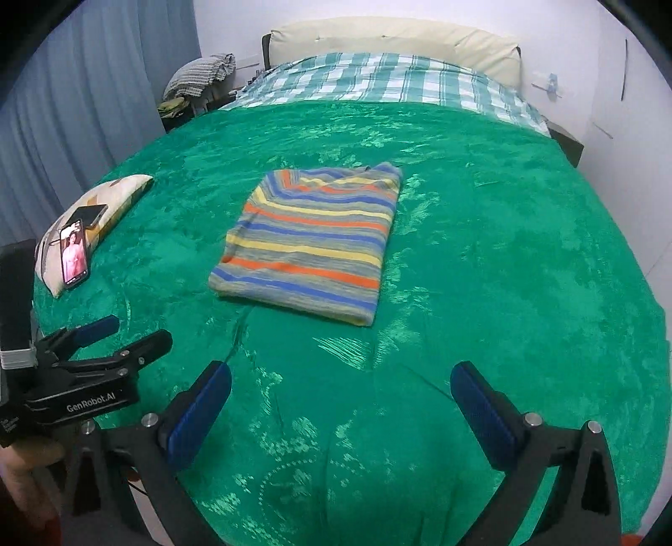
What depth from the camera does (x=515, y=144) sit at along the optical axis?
53.0 cm

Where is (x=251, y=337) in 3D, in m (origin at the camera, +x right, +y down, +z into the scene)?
(-0.085, 0.048, 0.237)

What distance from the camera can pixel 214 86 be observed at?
4.807ft

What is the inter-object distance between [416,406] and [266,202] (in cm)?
31.8

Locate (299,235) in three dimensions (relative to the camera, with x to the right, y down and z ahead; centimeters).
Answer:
(-4.9, -6.4, 30.9)

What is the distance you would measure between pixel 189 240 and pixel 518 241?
47.3cm

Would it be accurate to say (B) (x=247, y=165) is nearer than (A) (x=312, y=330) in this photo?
No

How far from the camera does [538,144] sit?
565 millimetres

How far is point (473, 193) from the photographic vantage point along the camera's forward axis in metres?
0.354

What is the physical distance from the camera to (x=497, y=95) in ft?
2.814

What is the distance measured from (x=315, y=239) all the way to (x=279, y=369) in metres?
0.157

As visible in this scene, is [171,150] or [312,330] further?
[171,150]

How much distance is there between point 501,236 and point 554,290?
0.103 metres

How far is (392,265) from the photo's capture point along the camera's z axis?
0.277m

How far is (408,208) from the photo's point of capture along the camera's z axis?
1.104ft

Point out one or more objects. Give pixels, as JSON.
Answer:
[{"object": "lit phone", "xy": [74, 256]}]

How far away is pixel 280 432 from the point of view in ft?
0.593

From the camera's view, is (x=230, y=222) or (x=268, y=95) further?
(x=268, y=95)
